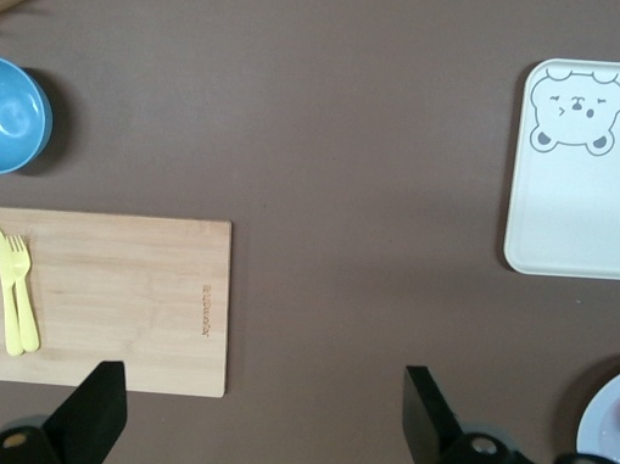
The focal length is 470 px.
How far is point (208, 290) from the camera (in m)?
0.61
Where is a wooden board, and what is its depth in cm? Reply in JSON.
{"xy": [129, 290], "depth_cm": 61.0}
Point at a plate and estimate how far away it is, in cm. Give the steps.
Position in the image: (596, 193)
Edge pixels: (591, 276), (605, 62)
Apparent span = sqrt((605 - 591)**2 + (276 - 62)**2) = 214 px
Real span ~ 26.7 cm
Depth = focal length * real span / apparent span = 470 * 26.7 / 214 = 58.6 cm
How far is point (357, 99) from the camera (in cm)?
58.3
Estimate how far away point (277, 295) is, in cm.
62.2
